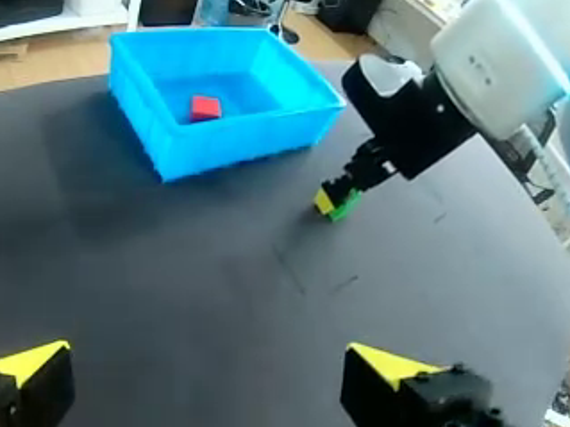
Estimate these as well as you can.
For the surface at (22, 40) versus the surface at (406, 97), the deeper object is the surface at (22, 40).
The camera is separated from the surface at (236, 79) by 19.1 in.
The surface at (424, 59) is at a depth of 107.3 in.
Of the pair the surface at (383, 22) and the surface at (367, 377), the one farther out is the surface at (383, 22).
